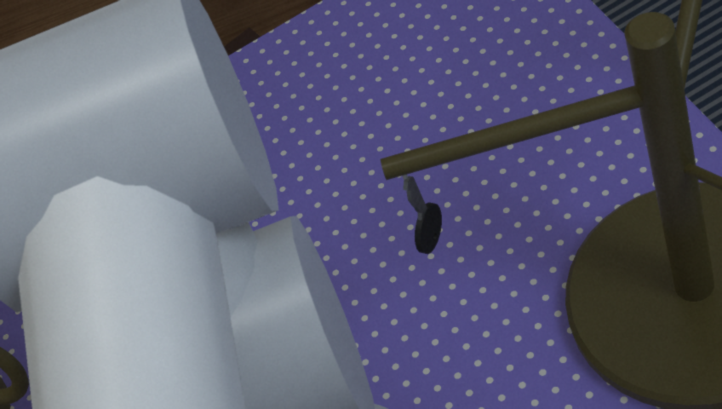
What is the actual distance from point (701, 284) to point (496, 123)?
0.643ft

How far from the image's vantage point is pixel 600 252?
79.3cm

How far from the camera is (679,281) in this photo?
748 millimetres

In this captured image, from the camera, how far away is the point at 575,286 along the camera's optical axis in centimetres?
78.5

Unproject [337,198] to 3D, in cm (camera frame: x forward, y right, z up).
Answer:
(88.9, -1.5, 0.4)

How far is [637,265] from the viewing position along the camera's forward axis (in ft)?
2.56

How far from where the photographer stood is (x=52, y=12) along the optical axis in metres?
1.96

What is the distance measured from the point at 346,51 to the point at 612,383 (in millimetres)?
326

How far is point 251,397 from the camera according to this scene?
556 millimetres

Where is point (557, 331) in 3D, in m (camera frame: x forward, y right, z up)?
(0.788, 0.111, -0.072)

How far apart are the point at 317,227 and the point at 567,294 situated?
0.18m

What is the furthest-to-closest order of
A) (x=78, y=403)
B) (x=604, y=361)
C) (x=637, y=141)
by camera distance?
(x=637, y=141)
(x=604, y=361)
(x=78, y=403)

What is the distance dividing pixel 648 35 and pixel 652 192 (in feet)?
0.73

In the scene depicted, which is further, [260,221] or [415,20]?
[415,20]

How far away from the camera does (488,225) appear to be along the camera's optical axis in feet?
2.77

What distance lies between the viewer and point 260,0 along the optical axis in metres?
2.19

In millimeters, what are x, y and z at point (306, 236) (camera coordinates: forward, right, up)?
(622, -24, -14)

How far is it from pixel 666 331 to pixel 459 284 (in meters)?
0.13

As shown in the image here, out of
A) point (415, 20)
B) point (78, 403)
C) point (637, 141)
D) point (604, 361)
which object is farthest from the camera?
point (415, 20)

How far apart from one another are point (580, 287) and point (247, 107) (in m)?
0.27

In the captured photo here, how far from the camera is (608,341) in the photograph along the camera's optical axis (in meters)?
0.76

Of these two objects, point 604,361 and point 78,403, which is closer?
point 78,403
